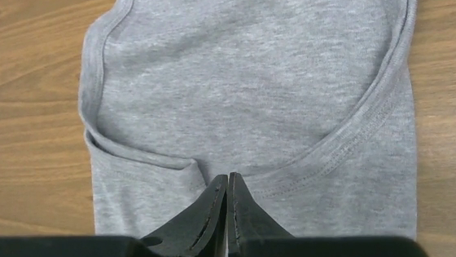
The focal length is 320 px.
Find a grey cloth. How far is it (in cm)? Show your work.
Position in the image: (247, 58)
Opposite edges: (80, 88), (410, 90)
Size in the image = sqrt((410 - 80)^2 + (90 - 88)^2) = 330 px
Real size ≈ 21.4 cm
Distance = focal length * real size / size in the image = 320 * 21.4 / 330 = 20.8 cm
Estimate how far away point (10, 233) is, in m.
0.272
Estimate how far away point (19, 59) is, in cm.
27.1
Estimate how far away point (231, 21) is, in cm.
20.1
